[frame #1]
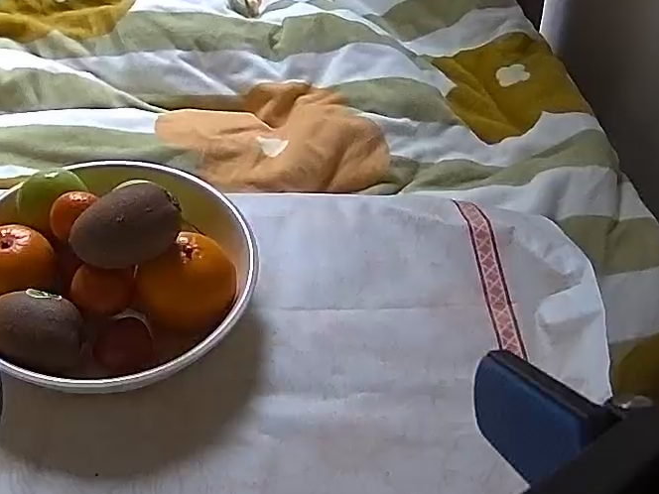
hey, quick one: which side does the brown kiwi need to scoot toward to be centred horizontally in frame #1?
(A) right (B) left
(A)
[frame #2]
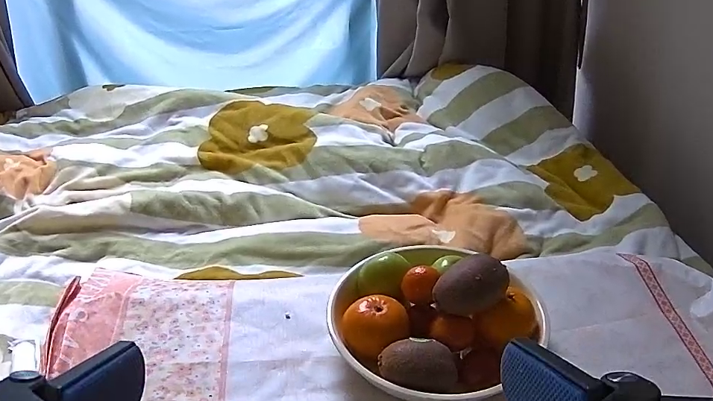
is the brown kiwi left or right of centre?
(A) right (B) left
(A)
